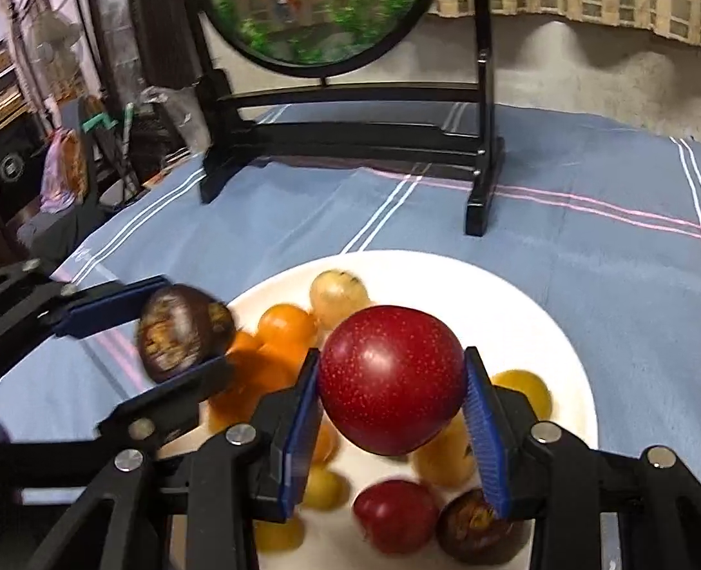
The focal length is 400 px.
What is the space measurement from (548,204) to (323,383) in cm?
30.4

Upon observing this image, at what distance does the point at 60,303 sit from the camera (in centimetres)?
12.9

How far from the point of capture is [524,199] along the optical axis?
0.34 m

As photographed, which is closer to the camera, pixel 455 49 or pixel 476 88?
pixel 476 88

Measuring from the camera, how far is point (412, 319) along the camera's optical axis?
0.10 metres

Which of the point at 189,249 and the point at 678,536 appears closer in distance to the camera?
the point at 678,536

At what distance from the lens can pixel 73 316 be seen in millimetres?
130

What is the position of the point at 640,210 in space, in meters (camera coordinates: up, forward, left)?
(0.063, 0.278, -0.255)

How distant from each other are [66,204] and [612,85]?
2209 mm

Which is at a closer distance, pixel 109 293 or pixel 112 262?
pixel 109 293

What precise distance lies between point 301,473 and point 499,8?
34.55 inches

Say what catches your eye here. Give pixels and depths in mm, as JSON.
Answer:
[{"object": "white plate", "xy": [536, 327], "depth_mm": 212}, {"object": "red plum", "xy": [390, 379], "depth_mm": 92}, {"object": "blue striped tablecloth", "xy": [691, 302], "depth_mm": 205}]

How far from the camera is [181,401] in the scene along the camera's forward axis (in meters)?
0.12

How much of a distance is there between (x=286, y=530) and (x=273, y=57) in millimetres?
423

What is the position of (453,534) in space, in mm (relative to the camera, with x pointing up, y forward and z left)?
(-113, 148, -42)

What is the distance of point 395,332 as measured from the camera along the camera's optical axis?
0.323 ft

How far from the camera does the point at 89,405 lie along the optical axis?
0.897 feet

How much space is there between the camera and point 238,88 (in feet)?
4.39
